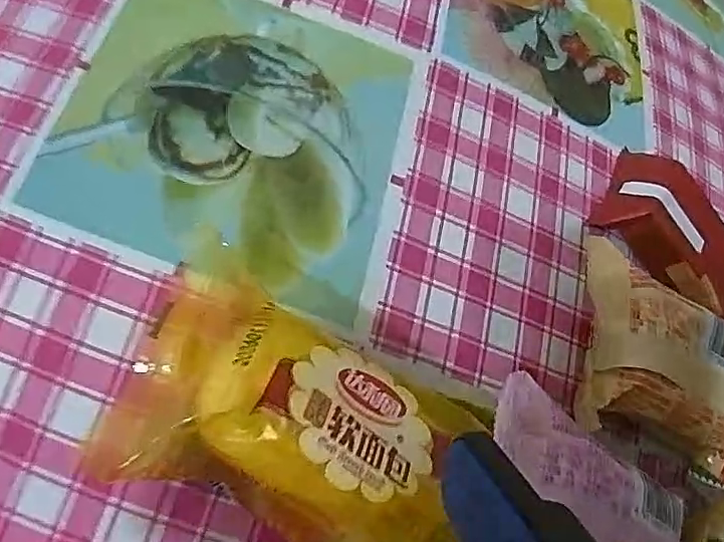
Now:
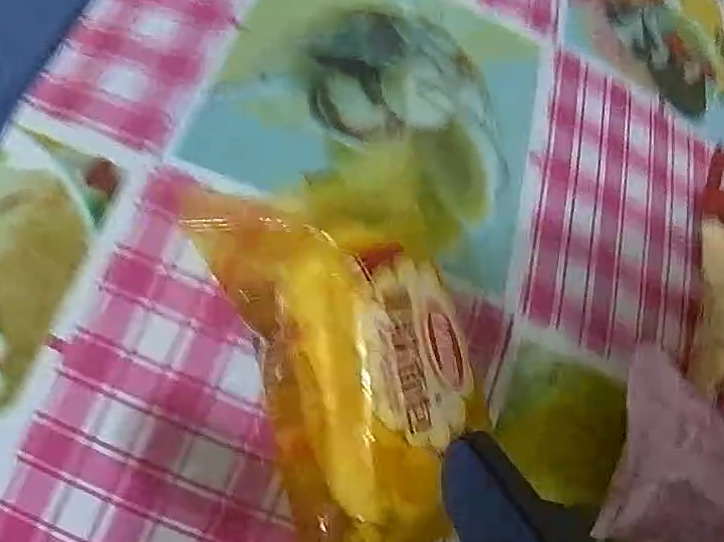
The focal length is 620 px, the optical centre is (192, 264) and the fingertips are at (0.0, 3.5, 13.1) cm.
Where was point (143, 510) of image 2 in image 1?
out of view
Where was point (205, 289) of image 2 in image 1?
[36, 332]
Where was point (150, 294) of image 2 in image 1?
out of view
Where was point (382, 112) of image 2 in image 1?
[226, 145]
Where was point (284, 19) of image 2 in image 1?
[131, 54]
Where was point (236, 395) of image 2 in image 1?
[65, 434]
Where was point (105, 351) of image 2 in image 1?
out of view
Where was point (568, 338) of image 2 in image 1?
[429, 369]
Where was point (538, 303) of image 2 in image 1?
[394, 334]
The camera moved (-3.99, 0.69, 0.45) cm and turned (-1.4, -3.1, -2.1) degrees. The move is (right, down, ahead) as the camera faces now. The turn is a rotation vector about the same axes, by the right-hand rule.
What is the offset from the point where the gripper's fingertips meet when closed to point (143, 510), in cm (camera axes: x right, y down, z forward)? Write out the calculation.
Same point in image 1: out of view, so can't triangulate
Depth by eye ≈ 15.4 cm
Right of the camera ≈ -1.3 cm
Down from the camera ≈ 6.5 cm
Offset = (right, down, depth) - fingertips = (-1.3, 6.5, 15.4) - (0.0, 3.5, 13.1) = (-1.3, 3.0, 2.3) cm
Between the fingers? no
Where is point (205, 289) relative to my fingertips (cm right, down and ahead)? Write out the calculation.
Same point in image 1: (36, 332)
Lens distortion: small
Without the rotation = (36, 332) rotated by (1.4, 3.1, 2.1) degrees = (69, 311)
Disparity in x = 69 - 205 = -136 px
Pixels from centre = 69 - 192 = -123 px
Depth = (focal length * move right - pixels from centre * move ahead) / disparity = (620 * (-3.99) - (-123) * 0.45) / (-136) = (-2473.8 - (-55.35)) / (-136) = -2418.45 / (-136) = 17.8 cm
Right of the camera = (x - centre x) * depth / focal length = (205 - 192) * 17.8 / 620 = 0.4 cm
Down from the camera = (y - centre y) * depth / focal length = (289 - 264) * 17.8 / 620 = 0.7 cm
Offset = (right, down, depth) - fingertips = (0.4, 0.7, 17.8) - (0.0, 3.5, 13.1) = (0.4, -2.8, 4.7) cm
Between the fingers? no
